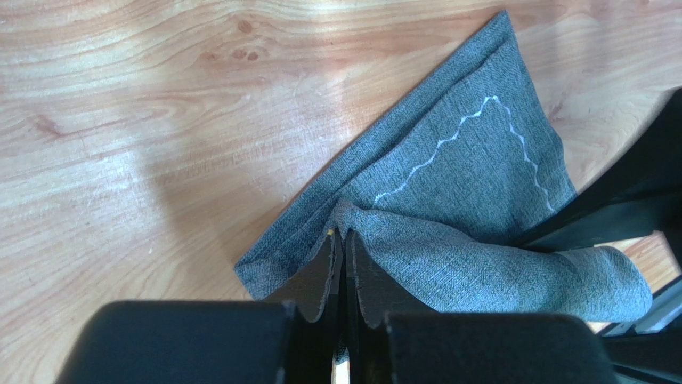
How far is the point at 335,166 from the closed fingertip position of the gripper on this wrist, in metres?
0.04

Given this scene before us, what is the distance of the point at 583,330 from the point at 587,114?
26.1 cm

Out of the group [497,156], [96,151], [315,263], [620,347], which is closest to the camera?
[315,263]

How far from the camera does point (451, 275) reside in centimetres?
16.0

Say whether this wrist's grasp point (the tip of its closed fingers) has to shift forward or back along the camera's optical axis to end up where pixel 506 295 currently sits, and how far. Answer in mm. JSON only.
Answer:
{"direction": "forward", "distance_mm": 19}

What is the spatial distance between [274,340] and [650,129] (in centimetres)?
17.5

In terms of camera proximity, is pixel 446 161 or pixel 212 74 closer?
pixel 212 74

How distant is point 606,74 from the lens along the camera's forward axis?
237 mm

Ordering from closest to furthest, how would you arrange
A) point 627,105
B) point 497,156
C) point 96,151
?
point 96,151 < point 497,156 < point 627,105

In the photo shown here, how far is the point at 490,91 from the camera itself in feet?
0.63

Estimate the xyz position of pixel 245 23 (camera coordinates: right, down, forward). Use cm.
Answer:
(-4.0, -6.9, 13.7)

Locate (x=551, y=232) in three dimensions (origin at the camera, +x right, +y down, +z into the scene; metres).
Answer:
(0.108, 0.019, 0.181)

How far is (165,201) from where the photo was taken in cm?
13.8

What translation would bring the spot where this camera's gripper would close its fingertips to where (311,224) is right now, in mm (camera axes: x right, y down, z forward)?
(-15, -5, 14)

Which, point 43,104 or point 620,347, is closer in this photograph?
point 43,104

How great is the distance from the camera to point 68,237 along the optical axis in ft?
0.42

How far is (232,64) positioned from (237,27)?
15 millimetres

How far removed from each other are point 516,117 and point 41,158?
0.23m

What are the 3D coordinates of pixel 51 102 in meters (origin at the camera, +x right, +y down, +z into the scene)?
(-0.101, -0.032, 0.117)

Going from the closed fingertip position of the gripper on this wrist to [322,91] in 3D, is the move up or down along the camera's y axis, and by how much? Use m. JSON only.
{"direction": "up", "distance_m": 0.066}

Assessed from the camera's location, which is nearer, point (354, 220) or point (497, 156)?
point (354, 220)

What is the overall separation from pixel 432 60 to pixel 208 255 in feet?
0.47

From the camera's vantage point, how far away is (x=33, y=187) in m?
0.12

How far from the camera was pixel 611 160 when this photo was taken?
0.26m

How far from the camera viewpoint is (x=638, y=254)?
0.30 metres

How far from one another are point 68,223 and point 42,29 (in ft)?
0.22

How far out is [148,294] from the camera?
14.2 cm
